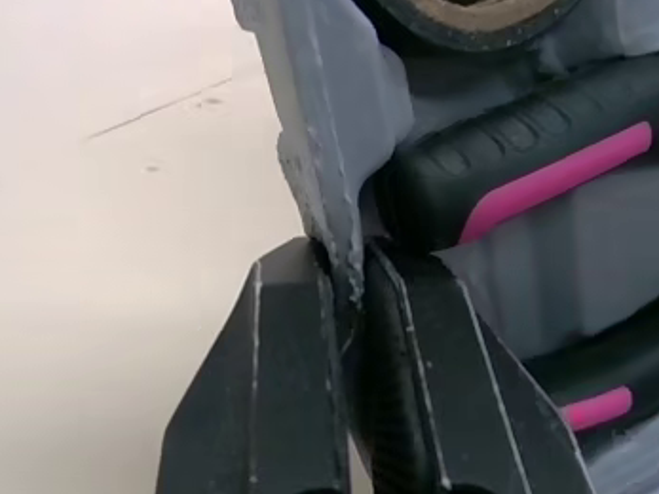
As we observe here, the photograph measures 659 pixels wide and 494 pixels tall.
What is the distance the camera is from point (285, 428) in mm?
60

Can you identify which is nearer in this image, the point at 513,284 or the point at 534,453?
the point at 534,453

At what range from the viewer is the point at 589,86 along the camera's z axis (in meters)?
0.102

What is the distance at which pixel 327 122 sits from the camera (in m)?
0.080

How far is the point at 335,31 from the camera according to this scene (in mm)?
82

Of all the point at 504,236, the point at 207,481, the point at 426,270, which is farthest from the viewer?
the point at 504,236

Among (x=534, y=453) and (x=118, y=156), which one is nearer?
(x=534, y=453)

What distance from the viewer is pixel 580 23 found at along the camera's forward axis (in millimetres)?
104

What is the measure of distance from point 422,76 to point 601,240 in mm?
39

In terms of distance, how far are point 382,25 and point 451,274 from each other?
3.0cm

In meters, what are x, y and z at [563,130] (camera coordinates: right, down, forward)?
(0.030, -0.015, 0.097)

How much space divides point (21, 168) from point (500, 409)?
214 millimetres

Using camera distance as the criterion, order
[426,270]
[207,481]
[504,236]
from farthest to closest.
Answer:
[504,236], [426,270], [207,481]

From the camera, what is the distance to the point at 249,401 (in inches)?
2.48

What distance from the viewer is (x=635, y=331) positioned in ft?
0.377

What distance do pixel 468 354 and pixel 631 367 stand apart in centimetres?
5.3

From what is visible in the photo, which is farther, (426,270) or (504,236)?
(504,236)

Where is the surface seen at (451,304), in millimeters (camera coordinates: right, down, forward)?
(12, 6, 75)

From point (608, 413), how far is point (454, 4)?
0.061m

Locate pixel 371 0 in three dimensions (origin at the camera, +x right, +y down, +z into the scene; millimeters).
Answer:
(5, -28, 86)

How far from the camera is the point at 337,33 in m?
0.082

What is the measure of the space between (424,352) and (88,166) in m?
0.192

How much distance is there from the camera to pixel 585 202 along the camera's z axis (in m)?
0.109
